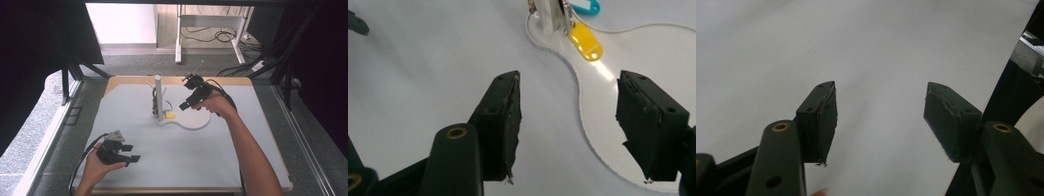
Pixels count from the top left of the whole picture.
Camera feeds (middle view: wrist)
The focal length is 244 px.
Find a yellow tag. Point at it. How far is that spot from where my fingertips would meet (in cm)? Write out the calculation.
Where the fingertips would meet: at (568, 90), depth ≈ 11.2 cm
Yellow tag: at (585, 43), depth ≈ 27.0 cm
Forward = object depth - fingertip depth = 27.0 - 11.2 = 15.8 cm
Right of the fingertips ≈ 3.2 cm
Down from the fingertips ≈ -4.3 cm
Straight-line distance = √(forward² + right² + down²) = √(15.8² + 3.2² + (-4.3)²) = 16.7 cm
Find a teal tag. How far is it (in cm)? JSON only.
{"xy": [583, 2], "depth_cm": 27.9}
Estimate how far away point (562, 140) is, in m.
0.262
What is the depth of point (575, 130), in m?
0.261
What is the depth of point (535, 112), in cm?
27.1
